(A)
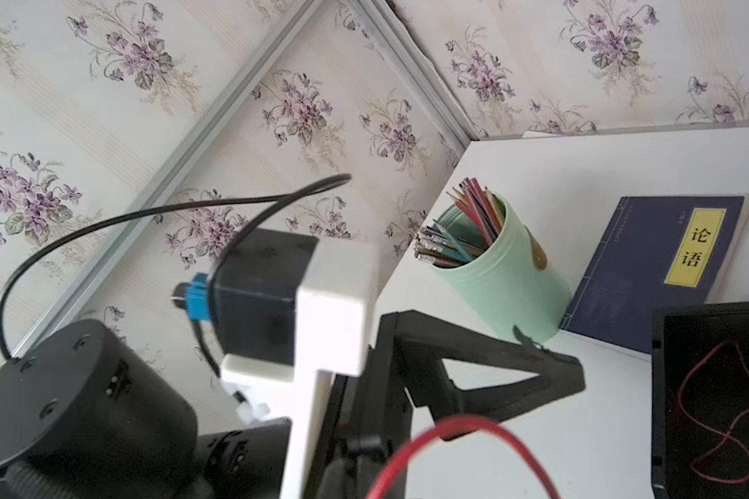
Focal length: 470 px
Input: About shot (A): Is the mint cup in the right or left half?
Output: right
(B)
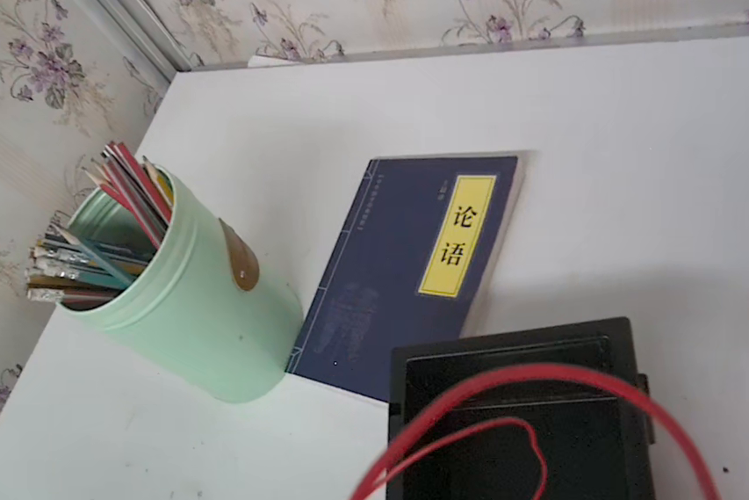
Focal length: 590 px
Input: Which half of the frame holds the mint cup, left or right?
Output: left
